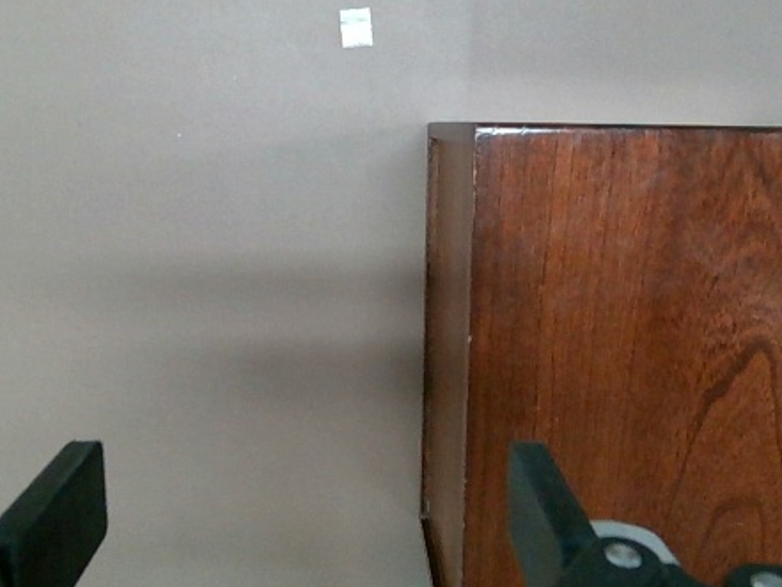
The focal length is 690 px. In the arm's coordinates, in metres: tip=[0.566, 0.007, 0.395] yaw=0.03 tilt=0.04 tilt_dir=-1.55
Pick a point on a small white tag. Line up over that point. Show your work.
Small white tag: pixel (355, 18)
Spot straight below the gripper: (339, 212)
Gap right in the picture: about 0.017 m
Gap up in the picture: about 0.155 m
Picture right, in the arm's axes = (cos(yaw), sin(yaw)) = (cos(0.03), sin(0.03)) = (1.000, 0.030)
Picture up, in the arm's axes = (-sin(yaw), cos(yaw)) = (-0.030, 1.000)
Move = gap right * picture right + gap up * picture up = 0.017 * (1.000, 0.030) + 0.155 * (-0.030, 1.000) = (0.012, 0.156) m
New position = tip + move = (0.566, 0.007) + (0.012, 0.156) = (0.578, 0.163) m
Distance to move = sqrt(0.012^2 + 0.156^2) = 0.156 m
Lined up already (within 0.02 m)? 0.156 >= 0.02, so no
